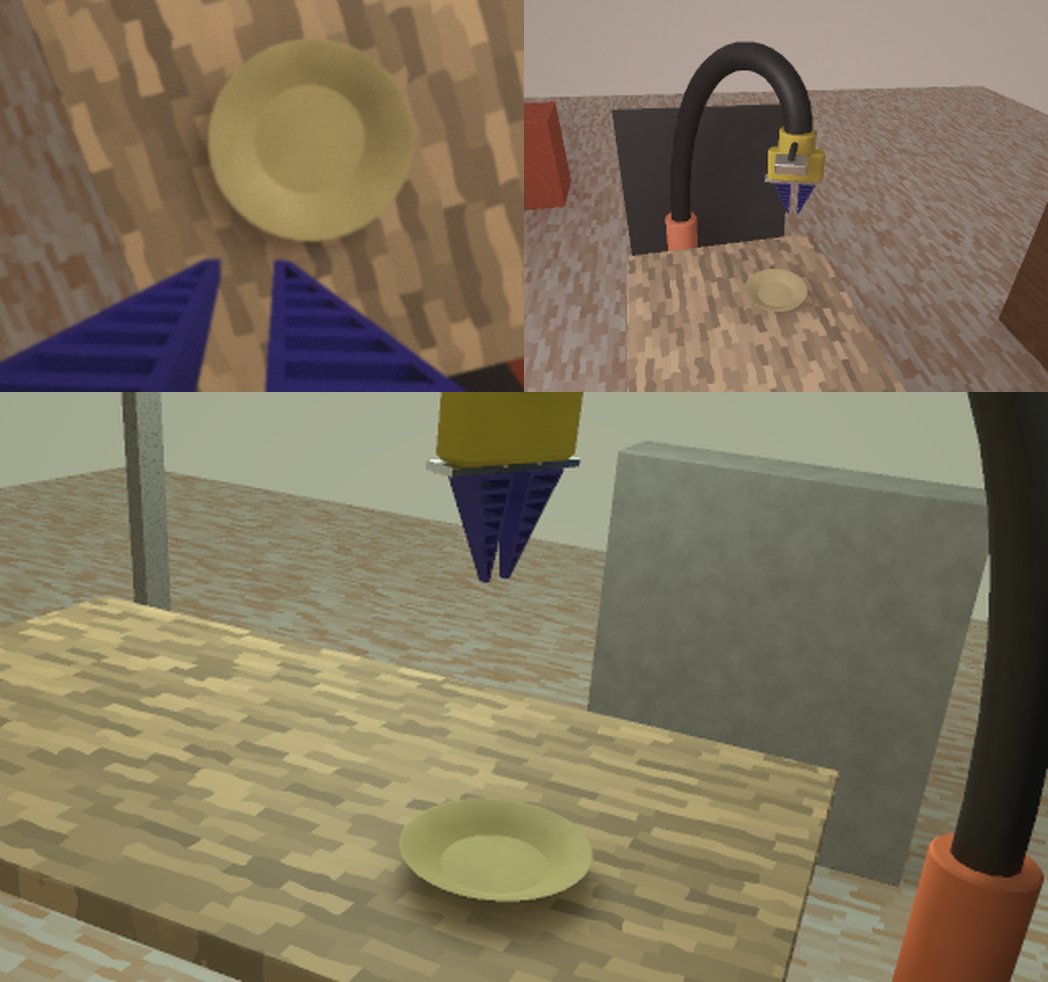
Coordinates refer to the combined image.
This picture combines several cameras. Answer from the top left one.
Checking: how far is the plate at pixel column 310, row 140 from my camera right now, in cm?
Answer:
36.9 cm
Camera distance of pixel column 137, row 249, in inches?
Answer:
16.1 in
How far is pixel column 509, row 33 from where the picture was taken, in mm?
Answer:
341 mm
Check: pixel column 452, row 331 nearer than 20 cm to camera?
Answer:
No
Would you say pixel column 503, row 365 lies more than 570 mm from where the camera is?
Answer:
Yes
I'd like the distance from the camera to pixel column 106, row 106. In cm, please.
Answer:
37.7 cm
